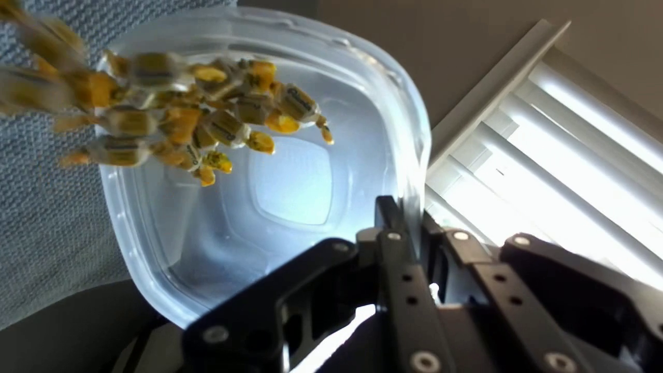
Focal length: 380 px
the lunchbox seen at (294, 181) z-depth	8.9 in
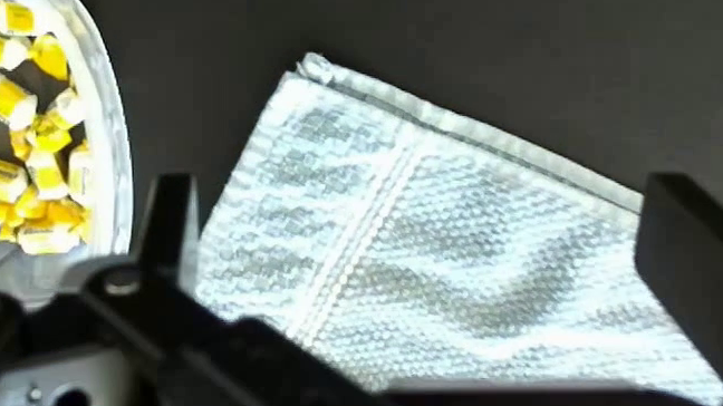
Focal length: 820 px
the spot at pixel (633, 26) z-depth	12.3 in
